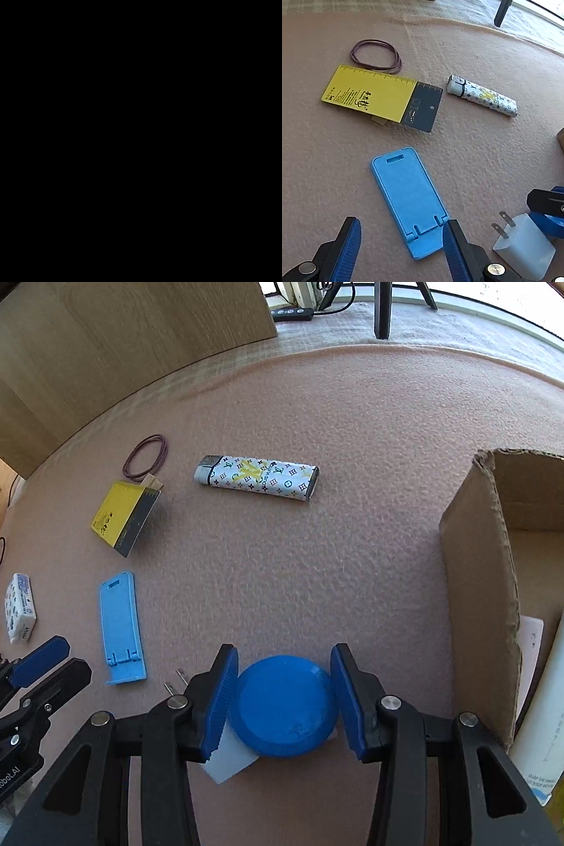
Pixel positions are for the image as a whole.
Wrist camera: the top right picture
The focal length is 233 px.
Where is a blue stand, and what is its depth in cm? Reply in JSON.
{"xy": [406, 200], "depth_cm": 15.9}
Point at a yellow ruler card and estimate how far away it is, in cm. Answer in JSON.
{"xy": [380, 96], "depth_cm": 18.2}
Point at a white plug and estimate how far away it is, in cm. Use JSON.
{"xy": [525, 247], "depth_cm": 14.7}
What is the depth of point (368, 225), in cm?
14.9
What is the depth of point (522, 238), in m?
0.15
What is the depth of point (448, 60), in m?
0.24
